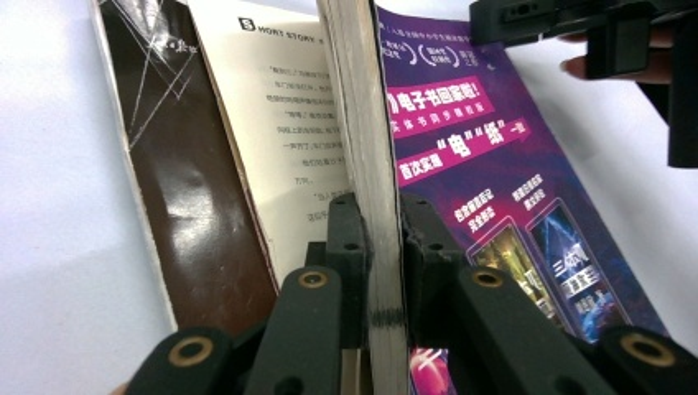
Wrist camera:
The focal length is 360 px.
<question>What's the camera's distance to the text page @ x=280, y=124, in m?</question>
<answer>about 0.135 m</answer>
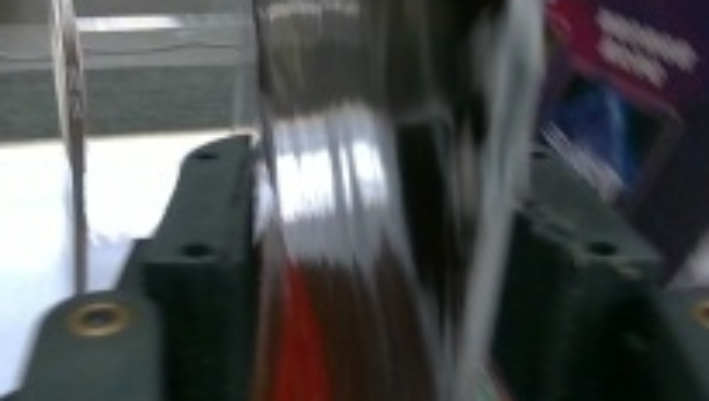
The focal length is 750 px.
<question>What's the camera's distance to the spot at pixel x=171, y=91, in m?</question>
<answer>about 1.558 m</answer>
